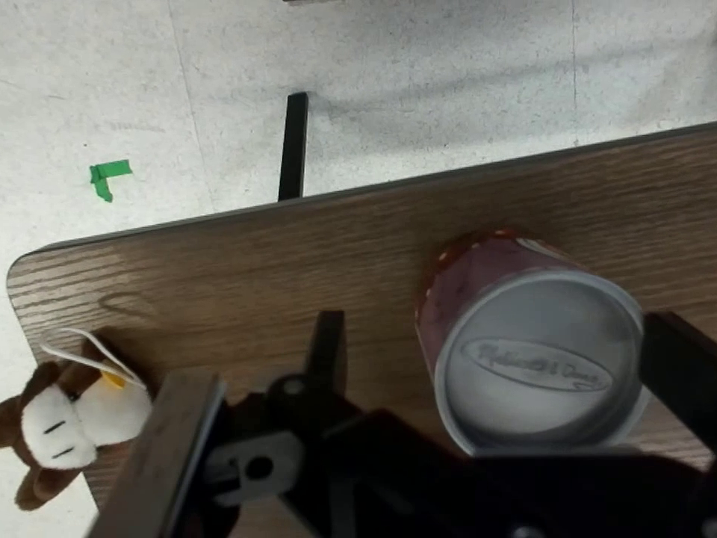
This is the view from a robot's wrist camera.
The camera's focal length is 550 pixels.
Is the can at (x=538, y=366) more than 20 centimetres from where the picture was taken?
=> nope
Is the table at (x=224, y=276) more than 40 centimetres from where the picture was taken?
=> nope
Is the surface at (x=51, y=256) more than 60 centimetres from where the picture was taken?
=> nope
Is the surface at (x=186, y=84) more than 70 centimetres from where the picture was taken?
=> yep
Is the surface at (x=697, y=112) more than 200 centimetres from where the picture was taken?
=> nope
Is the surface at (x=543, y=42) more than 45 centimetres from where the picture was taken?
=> yep
